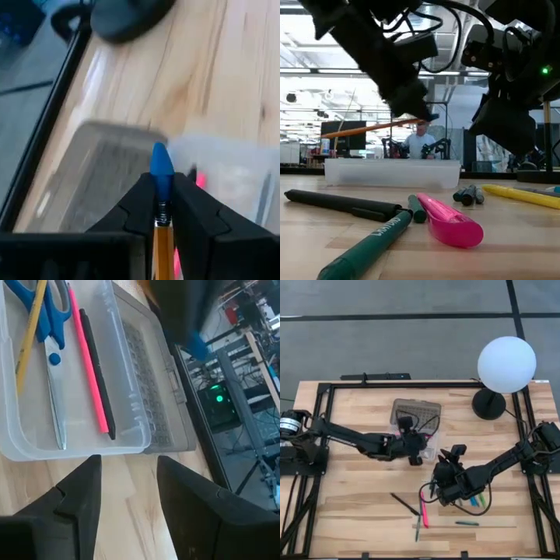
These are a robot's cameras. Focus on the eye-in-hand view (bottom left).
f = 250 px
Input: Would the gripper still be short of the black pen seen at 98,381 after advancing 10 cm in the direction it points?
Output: yes
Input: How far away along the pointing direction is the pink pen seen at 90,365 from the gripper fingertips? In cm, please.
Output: 15.5
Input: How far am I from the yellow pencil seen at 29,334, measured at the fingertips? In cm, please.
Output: 14.2
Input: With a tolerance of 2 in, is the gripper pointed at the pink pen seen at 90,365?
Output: yes
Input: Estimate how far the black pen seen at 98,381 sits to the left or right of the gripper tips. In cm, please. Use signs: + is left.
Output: +2.0
